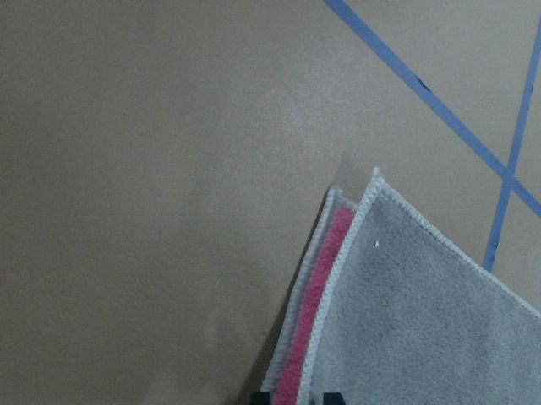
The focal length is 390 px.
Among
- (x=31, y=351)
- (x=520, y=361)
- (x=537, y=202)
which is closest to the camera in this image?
(x=31, y=351)

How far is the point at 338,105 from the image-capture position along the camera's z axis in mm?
199

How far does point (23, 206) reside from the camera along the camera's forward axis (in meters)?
0.128

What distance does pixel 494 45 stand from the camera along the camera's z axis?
27.5cm

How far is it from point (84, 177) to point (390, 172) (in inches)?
5.89

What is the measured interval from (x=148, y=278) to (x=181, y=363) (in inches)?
1.37

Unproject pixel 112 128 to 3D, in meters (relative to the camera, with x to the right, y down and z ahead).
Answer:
(-0.058, -0.028, 0.145)

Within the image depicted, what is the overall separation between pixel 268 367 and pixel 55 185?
0.109m

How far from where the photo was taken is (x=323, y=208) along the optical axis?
187mm

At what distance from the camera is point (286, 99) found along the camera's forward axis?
183 millimetres

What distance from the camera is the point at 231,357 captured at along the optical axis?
6.21 inches

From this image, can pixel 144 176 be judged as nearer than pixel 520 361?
Yes

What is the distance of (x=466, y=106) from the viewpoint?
0.826 feet

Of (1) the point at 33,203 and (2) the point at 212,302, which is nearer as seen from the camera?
(1) the point at 33,203

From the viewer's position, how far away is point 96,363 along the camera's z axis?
0.135 meters

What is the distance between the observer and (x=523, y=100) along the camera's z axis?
28.7 centimetres

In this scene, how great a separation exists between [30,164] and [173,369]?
8.8cm

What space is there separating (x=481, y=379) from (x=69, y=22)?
27.0 centimetres

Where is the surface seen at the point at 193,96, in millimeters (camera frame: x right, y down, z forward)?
(-32, -44, 161)

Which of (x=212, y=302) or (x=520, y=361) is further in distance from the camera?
(x=520, y=361)

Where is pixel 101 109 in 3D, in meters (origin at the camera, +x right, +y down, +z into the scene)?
(-0.062, -0.035, 0.143)

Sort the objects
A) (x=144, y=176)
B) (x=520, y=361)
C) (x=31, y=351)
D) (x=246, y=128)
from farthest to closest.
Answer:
(x=520, y=361) > (x=246, y=128) > (x=144, y=176) > (x=31, y=351)

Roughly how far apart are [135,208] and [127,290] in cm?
3.0
